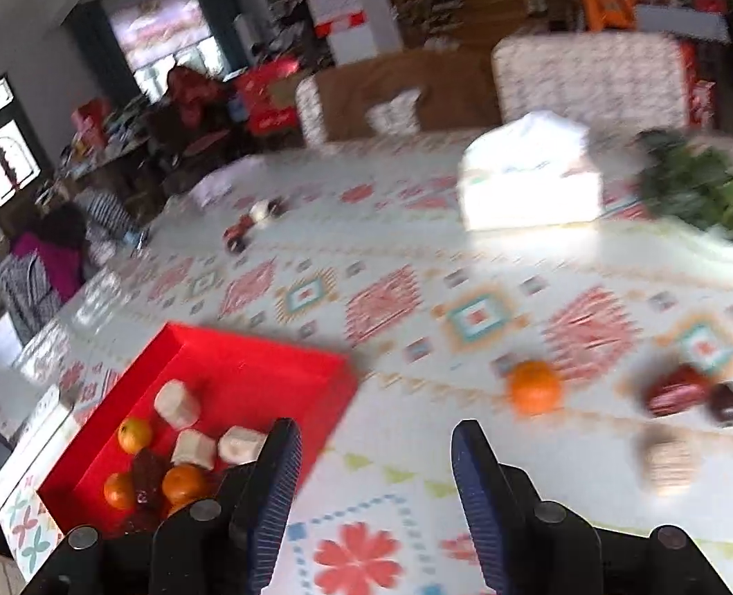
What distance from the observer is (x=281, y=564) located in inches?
8.76

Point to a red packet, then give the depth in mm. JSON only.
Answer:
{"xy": [675, 389], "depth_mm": 200}

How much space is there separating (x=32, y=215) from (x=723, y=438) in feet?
18.68

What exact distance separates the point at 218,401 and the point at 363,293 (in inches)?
6.68

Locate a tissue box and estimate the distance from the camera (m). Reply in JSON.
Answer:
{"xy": [529, 181], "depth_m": 0.380}

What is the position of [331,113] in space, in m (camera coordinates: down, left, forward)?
(-0.459, 0.087, 0.990)

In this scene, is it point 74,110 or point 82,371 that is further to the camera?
point 74,110

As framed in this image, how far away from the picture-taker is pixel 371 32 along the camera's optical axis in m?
2.27

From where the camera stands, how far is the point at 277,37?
2.67m

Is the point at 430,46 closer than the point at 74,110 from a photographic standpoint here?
Yes

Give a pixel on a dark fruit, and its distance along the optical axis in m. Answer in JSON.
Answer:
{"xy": [730, 403], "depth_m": 0.179}

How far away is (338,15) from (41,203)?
391.0 cm

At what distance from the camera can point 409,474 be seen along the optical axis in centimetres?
24.9

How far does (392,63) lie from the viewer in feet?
2.84

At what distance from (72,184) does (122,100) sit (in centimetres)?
162.5

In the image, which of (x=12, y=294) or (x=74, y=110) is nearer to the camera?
(x=12, y=294)

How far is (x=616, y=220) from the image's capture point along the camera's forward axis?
1.234 ft

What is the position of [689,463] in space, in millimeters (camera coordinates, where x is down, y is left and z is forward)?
(88, -177, 170)

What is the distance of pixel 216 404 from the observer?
348mm

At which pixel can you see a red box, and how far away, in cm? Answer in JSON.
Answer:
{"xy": [270, 358], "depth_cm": 35.0}

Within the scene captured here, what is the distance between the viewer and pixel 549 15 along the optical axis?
252.2 centimetres
